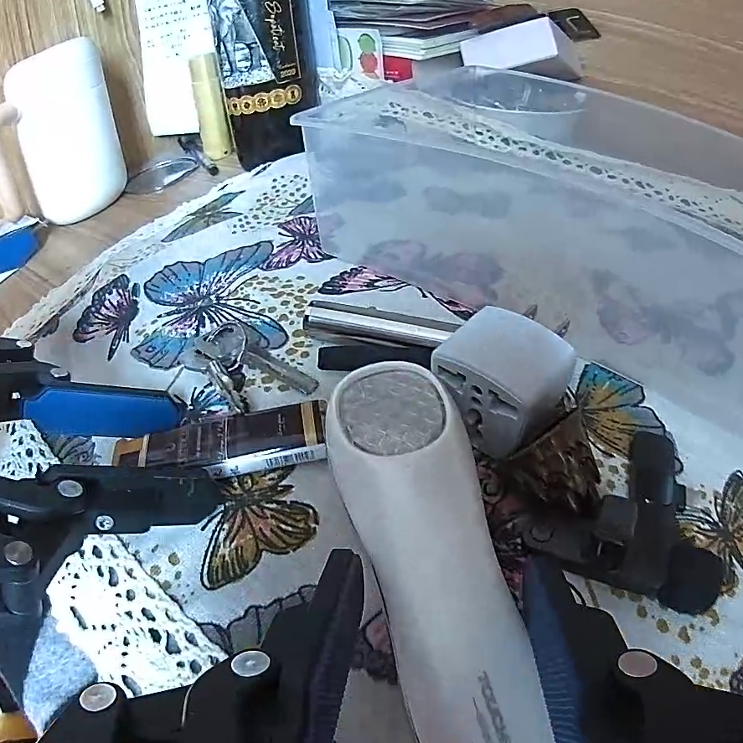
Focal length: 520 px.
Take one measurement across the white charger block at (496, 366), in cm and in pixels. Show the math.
True size ~ 3.9 cm
Edges: (460, 326), (545, 421)
Size in the image = sqrt((545 - 460)**2 + (421 - 326)**2) = 127 px
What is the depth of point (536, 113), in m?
0.285
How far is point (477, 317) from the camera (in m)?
0.159
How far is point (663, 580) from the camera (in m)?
0.129
